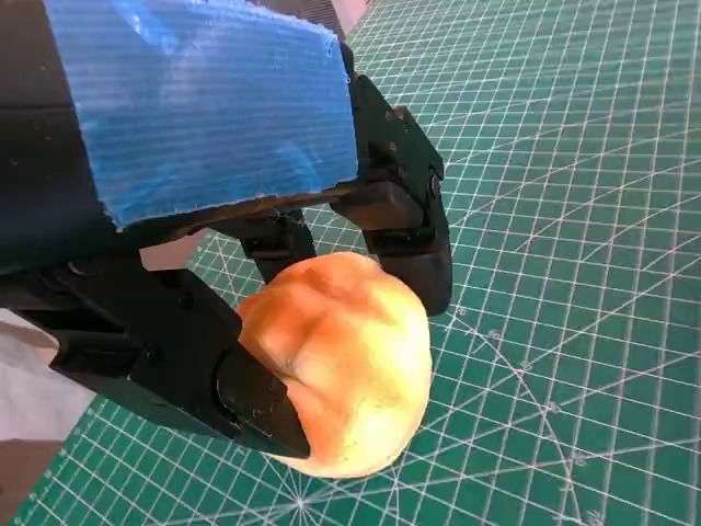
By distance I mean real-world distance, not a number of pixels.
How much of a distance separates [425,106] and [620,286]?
0.148 m

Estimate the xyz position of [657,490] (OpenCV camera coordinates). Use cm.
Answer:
(8.3, 6.0, 11.5)

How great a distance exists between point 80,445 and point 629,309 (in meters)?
0.232

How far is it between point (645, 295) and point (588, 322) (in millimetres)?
21

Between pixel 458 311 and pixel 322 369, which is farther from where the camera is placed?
pixel 458 311

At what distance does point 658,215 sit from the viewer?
15.9cm

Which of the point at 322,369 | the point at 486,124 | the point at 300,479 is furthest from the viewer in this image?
the point at 486,124

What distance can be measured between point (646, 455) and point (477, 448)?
4.6cm

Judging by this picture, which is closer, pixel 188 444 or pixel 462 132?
pixel 188 444

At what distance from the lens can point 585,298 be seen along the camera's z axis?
151mm

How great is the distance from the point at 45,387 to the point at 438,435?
0.932 meters

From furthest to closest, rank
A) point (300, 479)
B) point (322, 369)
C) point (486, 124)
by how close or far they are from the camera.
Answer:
1. point (486, 124)
2. point (300, 479)
3. point (322, 369)

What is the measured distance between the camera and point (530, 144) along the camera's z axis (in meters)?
0.202

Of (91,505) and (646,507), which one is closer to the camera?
(646,507)

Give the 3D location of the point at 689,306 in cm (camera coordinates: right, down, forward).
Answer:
(11.0, 1.3, 13.7)

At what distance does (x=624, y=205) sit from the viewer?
0.545 feet

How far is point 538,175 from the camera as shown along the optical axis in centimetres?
19.0

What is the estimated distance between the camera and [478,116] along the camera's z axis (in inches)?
8.88

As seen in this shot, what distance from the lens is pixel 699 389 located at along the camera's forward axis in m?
0.124

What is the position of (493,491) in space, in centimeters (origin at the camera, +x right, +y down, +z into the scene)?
(4.3, 6.8, 12.8)

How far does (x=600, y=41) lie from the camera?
0.226 m

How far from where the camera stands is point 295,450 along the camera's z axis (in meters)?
0.106

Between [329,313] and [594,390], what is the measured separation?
8.8 cm
